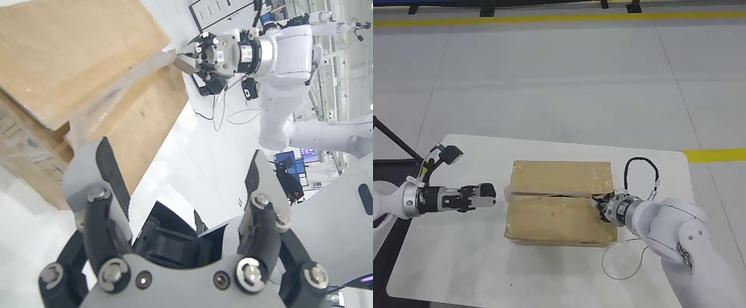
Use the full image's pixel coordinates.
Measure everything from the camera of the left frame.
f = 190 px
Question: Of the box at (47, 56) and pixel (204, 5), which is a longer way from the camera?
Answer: pixel (204, 5)

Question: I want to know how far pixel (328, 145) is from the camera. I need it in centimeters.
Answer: 55.7

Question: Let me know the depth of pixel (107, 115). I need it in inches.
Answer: 8.7

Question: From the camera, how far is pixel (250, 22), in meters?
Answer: 2.456

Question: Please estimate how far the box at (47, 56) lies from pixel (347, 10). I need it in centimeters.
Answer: 718.8

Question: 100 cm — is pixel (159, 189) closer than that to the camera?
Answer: Yes.

